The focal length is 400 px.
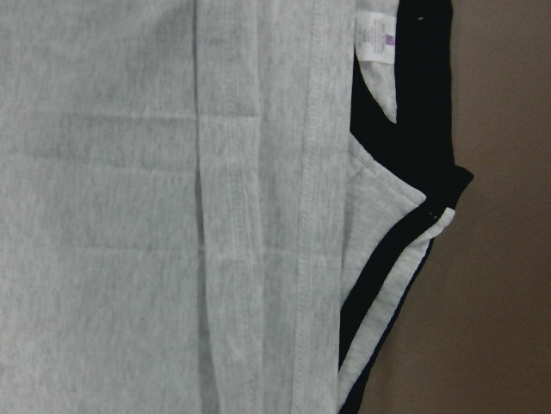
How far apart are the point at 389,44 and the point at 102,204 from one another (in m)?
0.170

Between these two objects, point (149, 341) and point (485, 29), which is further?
point (485, 29)

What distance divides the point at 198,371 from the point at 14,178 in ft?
0.429

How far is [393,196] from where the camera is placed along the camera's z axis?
7.97 inches

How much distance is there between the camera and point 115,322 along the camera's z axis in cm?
19.3

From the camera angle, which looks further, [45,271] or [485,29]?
[485,29]

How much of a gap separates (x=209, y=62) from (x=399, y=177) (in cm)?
11.3

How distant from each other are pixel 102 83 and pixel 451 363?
227 millimetres

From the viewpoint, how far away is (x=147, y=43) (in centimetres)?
20.1

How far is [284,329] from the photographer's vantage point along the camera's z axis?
0.197 m

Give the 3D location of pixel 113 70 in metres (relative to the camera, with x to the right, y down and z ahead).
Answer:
(-0.082, -0.068, 0.200)

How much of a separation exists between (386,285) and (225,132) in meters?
0.111

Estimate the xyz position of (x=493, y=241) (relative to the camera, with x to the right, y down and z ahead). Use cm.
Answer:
(11.4, 1.9, 20.9)

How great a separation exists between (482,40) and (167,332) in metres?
0.224

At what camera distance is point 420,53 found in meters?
0.211

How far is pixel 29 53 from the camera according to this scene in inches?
7.82

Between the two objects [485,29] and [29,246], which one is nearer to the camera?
[29,246]

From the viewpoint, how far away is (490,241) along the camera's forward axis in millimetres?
209

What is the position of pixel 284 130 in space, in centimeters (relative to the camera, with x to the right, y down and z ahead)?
(0.4, -3.8, 20.4)

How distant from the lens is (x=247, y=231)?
0.655 ft

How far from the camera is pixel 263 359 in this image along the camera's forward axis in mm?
196
